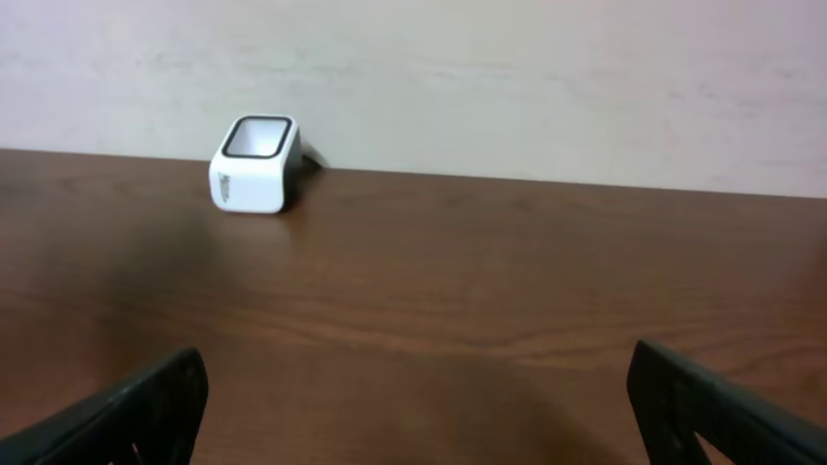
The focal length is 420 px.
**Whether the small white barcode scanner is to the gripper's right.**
No

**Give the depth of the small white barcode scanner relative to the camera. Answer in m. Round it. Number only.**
0.48

